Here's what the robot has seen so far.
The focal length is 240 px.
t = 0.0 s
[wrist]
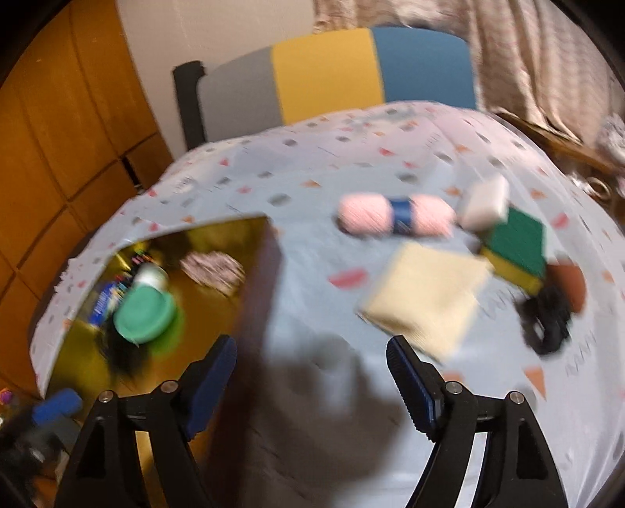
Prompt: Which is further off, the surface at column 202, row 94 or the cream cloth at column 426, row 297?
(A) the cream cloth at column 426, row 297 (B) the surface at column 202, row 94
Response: B

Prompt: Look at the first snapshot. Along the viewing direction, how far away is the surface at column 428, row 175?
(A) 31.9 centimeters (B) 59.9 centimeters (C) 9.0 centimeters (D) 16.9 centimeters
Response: A

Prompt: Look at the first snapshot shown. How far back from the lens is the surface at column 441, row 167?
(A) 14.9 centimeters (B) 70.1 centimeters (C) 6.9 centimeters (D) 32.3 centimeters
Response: D

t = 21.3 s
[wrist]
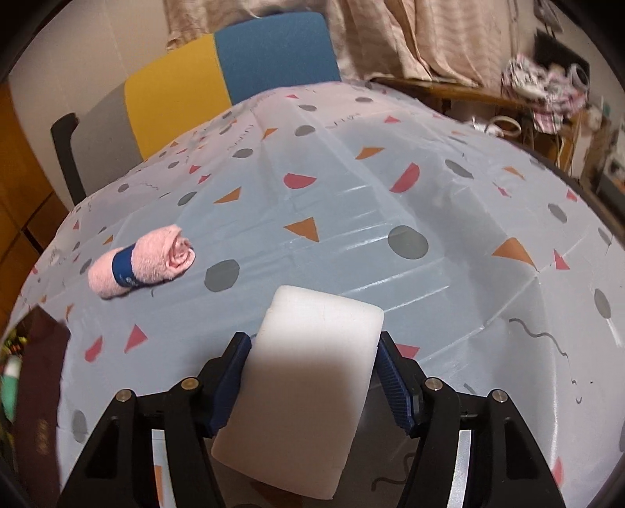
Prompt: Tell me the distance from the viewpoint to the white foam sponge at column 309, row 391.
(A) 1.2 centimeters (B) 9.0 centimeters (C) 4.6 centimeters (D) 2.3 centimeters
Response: B

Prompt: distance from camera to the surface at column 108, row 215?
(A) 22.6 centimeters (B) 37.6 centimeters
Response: B

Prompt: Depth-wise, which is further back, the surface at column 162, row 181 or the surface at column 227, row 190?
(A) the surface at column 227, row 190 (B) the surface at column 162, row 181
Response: B

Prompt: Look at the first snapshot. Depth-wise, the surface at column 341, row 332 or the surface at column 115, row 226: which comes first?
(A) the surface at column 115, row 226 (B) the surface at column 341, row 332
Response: B

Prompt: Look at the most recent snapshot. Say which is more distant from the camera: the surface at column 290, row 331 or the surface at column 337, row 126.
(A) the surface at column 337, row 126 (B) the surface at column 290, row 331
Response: A

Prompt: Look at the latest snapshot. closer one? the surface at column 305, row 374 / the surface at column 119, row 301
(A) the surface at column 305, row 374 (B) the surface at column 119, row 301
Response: A

